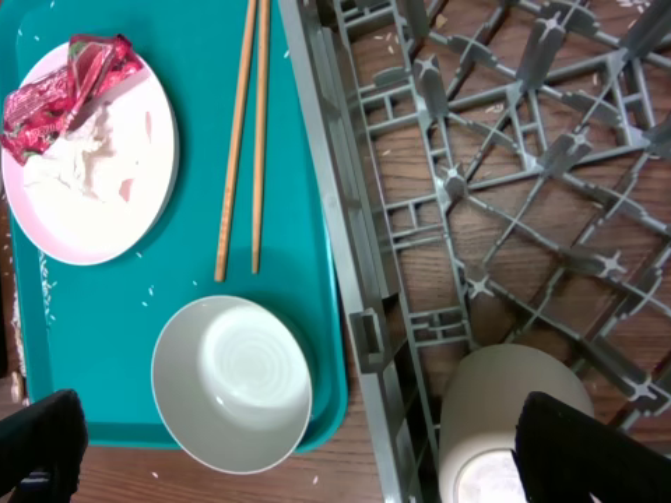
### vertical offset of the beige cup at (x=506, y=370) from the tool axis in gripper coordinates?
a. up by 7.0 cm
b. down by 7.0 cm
b

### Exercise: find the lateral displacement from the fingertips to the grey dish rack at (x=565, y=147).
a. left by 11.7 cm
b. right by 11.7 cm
b

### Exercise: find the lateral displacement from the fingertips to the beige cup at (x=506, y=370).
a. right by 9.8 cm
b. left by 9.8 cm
a

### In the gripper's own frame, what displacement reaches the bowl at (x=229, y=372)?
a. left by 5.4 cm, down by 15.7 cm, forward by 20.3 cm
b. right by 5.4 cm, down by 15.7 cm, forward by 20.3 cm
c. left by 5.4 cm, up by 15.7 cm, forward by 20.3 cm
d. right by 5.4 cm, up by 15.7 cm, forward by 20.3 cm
a

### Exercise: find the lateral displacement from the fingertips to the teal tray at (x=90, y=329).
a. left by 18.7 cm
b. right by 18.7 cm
a

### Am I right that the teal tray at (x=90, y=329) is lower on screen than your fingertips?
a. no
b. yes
a

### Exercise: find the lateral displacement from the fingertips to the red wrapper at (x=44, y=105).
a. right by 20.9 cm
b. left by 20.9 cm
b

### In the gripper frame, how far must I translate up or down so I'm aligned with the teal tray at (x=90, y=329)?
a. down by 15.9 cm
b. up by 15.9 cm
a

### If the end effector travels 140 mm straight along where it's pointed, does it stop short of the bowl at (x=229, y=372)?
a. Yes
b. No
a

